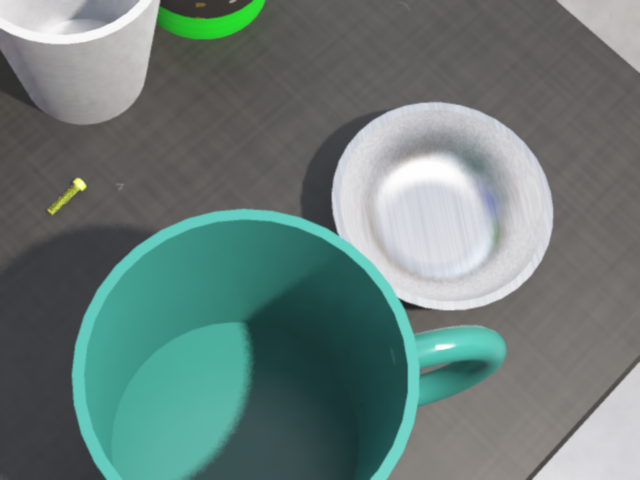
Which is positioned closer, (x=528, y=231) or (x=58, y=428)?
(x=58, y=428)

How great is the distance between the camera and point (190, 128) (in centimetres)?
43.0

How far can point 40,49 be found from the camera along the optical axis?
0.358 metres

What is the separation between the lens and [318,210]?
16.67 inches

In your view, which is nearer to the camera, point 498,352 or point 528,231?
point 498,352

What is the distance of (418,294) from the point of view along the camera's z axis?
1.308 ft

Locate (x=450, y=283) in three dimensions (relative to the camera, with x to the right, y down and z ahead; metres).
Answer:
(0.047, 0.016, 0.412)

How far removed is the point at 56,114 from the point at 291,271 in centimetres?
13.0

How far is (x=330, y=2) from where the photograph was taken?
456 millimetres

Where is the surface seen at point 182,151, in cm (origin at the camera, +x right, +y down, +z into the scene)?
(-5.2, -3.3, 42.6)

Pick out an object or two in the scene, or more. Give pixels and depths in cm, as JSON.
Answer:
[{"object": "bowl", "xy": [444, 205], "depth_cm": 42.5}]

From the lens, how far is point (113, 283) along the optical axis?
299 millimetres

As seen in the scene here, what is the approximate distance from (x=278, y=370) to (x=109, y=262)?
73mm

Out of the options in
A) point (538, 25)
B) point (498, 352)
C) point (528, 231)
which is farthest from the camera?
point (538, 25)

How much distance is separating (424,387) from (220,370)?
2.86 inches

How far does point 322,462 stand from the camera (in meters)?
0.386

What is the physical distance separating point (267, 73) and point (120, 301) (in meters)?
0.156

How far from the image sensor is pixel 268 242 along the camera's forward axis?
0.325 m
